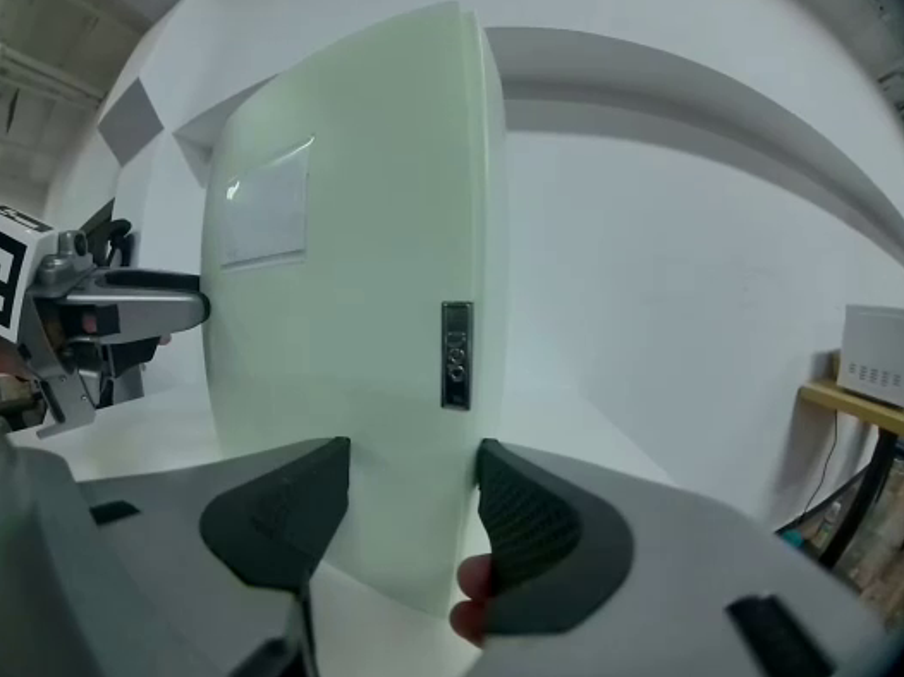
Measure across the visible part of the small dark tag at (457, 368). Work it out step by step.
Physical size ≈ 3.5 cm
Edge pixels: (457, 301), (457, 408)
Size in the image = 408 - 301 = 107 px
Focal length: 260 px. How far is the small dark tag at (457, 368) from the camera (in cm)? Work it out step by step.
Depth = focal length × physical size / size in the image = 260 × 3.5 / 107 = 8.5 cm
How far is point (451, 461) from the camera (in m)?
0.083
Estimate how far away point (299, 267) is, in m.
0.104
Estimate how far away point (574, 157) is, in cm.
47.1
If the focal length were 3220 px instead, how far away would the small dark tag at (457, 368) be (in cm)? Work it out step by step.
Depth = focal length × physical size / size in the image = 3220 × 3.5 / 107 = 105.3 cm
